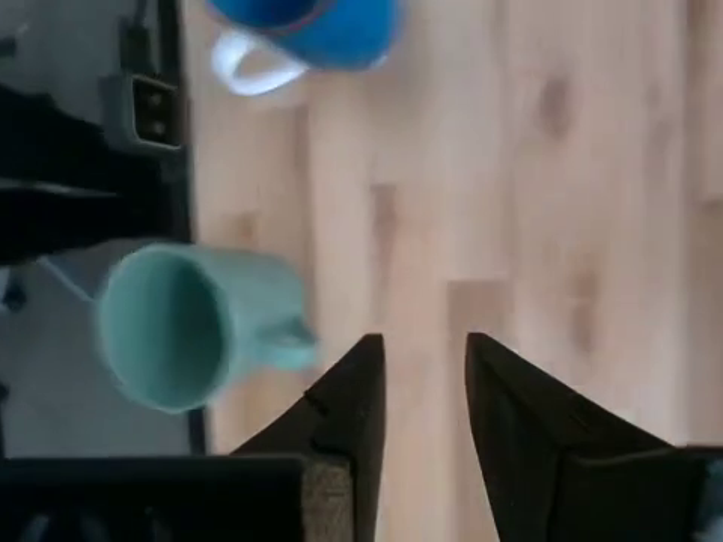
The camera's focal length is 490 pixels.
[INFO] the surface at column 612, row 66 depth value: 26.3 cm
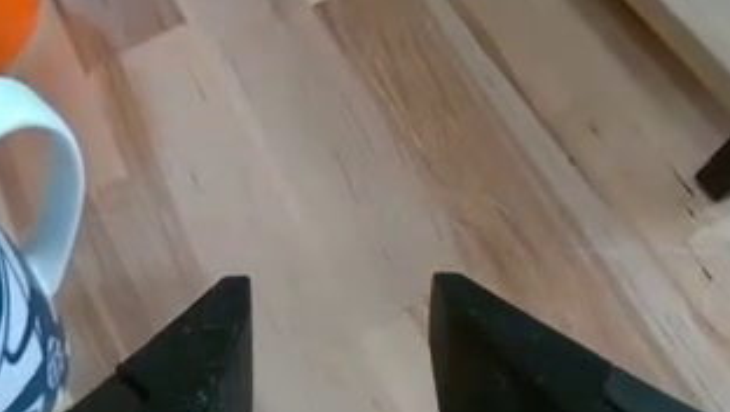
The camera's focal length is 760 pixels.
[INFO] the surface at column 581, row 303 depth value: 23.7 cm
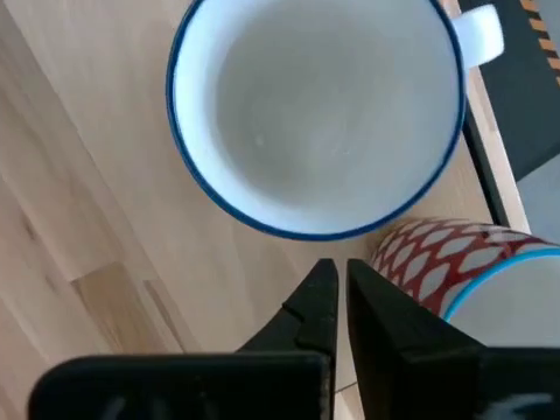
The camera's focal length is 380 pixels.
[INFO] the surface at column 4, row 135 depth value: 24.9 cm
